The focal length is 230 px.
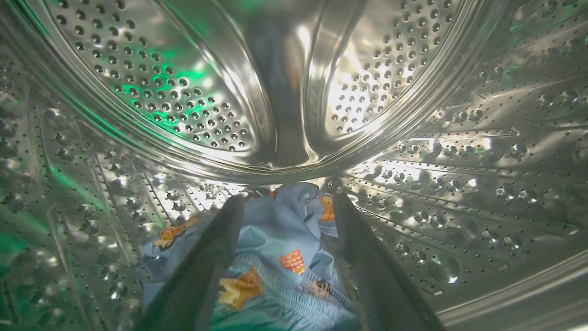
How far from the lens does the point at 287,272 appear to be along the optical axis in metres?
0.14
